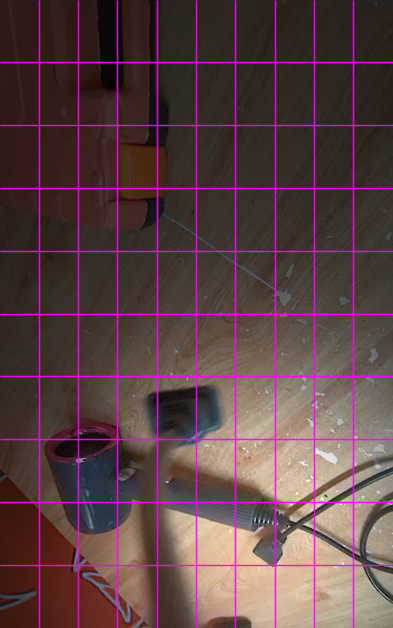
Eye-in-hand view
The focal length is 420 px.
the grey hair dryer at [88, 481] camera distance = 43.6 centimeters
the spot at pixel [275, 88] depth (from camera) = 29.0 centimeters
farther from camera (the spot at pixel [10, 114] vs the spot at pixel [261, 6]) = the spot at pixel [10, 114]
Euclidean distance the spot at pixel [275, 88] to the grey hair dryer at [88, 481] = 38.7 centimeters
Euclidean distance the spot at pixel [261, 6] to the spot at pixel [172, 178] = 11.7 centimeters
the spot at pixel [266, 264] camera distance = 32.5 centimeters
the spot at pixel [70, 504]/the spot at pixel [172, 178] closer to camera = the spot at pixel [172, 178]
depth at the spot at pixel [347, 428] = 32.0 centimeters
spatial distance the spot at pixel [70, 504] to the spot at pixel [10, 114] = 37.4 centimeters
